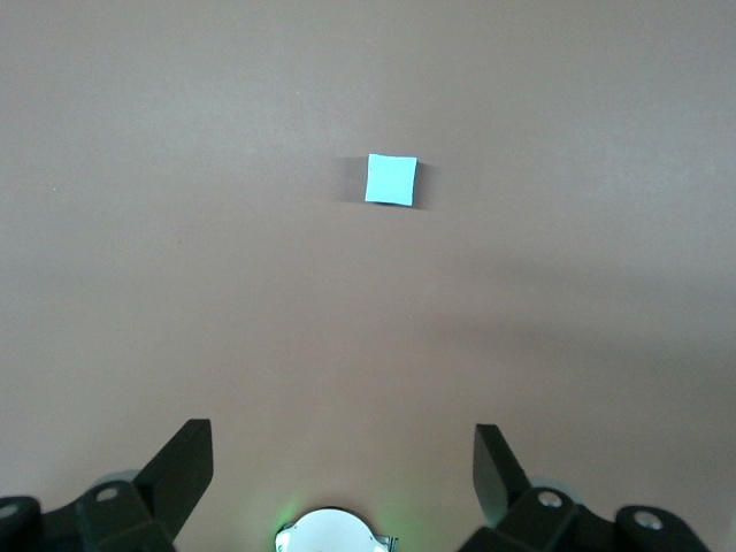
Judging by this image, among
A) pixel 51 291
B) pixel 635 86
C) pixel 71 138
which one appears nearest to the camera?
pixel 635 86

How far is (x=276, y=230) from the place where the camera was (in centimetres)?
63.4

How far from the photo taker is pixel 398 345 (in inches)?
25.83

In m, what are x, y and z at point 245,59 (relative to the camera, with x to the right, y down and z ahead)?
(-0.168, -0.296, 0.591)

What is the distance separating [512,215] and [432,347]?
219 mm

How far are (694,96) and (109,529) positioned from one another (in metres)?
0.730

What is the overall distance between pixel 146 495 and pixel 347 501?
0.670 m

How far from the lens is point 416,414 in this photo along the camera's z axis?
0.675 m

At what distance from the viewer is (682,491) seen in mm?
673

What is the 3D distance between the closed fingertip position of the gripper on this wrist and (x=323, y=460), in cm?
58.2

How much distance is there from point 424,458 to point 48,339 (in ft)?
2.008

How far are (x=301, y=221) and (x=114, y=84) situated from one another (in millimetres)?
317

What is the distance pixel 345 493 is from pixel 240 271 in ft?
1.273

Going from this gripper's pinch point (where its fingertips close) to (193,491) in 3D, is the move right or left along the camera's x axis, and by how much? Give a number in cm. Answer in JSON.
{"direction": "left", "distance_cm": 4.4}

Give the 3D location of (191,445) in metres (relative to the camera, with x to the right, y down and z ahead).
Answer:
(-0.054, 0.050, 0.133)

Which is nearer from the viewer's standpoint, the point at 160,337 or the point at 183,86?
the point at 183,86

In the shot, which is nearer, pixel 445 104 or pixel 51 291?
pixel 445 104

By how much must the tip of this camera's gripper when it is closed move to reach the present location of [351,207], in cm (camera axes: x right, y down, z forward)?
(-1.8, -16.5, 45.8)

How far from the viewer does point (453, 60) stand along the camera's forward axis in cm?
57.7

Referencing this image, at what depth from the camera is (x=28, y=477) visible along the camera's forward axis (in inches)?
29.00

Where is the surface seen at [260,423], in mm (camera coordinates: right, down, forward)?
(-173, 223, 694)

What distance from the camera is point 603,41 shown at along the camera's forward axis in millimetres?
562

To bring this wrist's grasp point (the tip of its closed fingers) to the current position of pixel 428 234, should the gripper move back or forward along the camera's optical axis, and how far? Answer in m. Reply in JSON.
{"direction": "forward", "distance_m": 0.459}

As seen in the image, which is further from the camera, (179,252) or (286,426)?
(286,426)

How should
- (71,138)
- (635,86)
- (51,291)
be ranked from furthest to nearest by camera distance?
(51,291) > (71,138) > (635,86)

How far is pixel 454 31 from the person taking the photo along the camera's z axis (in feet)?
1.871

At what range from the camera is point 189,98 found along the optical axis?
60.5 centimetres
